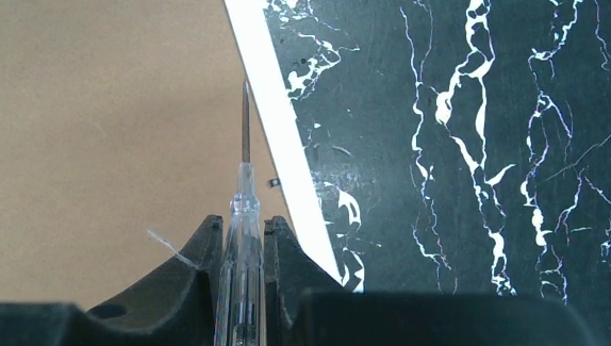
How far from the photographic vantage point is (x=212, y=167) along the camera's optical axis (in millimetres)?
262

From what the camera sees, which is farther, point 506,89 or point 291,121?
point 506,89

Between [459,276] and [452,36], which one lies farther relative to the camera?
[459,276]

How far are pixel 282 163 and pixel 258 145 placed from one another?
2.2 cm

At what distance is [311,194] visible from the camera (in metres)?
0.299

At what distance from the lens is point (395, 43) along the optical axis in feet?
0.961

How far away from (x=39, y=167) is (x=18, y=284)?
0.230ft

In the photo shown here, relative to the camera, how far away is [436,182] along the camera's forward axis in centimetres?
31.9

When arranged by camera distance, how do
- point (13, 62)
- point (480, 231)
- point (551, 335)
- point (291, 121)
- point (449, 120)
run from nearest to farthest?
point (551, 335) → point (13, 62) → point (291, 121) → point (449, 120) → point (480, 231)

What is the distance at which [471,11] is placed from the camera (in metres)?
0.300

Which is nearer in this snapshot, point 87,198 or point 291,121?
point 87,198

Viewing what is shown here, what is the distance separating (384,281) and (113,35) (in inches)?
9.17

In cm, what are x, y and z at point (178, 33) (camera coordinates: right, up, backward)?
(-6.9, 7.6, -24.5)

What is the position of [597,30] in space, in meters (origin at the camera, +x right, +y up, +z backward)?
(0.196, 0.096, -0.323)

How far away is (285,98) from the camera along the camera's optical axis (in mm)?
284

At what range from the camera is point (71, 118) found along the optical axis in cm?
24.1

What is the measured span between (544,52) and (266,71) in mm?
187

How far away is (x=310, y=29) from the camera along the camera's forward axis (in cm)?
27.9

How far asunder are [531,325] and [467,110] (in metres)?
0.298

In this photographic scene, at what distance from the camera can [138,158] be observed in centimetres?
25.1

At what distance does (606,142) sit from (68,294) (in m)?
0.373

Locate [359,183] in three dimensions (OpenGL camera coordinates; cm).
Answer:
(3.4, -0.7, -30.6)

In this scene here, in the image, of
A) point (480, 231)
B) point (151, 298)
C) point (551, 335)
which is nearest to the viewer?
point (551, 335)
